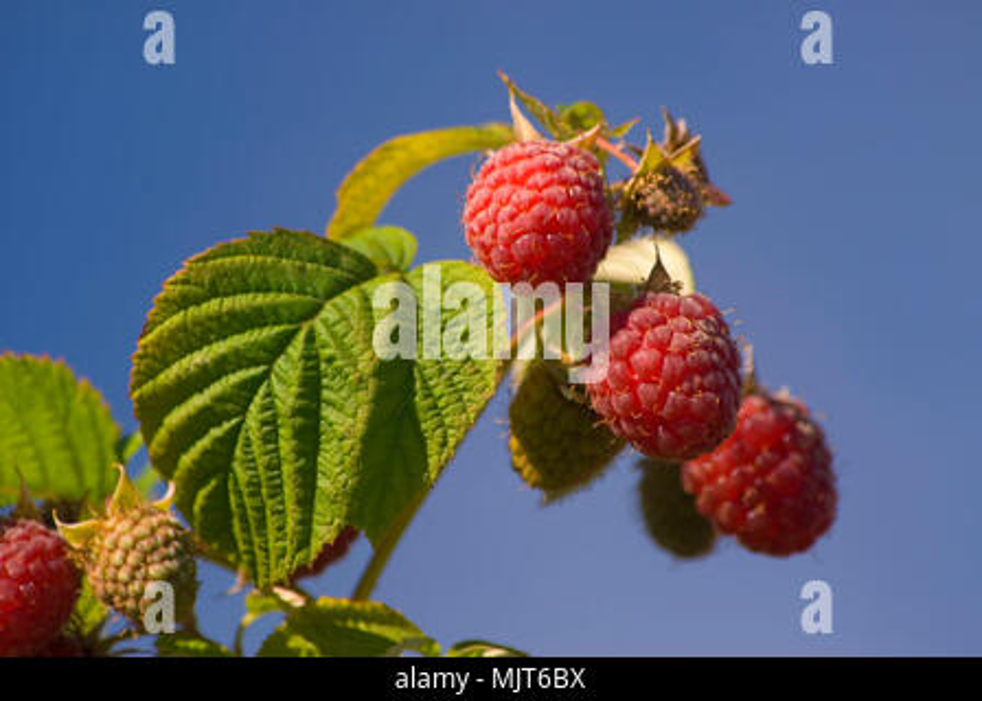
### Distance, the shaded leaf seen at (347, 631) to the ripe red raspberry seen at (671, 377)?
Approximately 57 mm.

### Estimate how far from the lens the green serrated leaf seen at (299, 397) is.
Looks like 216 mm.

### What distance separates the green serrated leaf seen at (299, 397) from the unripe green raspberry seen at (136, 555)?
~27 mm

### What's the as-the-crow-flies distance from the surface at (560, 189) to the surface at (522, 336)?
Estimated: 31 mm.

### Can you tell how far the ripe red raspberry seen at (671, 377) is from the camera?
Maybe 212 mm.

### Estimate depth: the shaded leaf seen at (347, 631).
Maybe 232 mm.

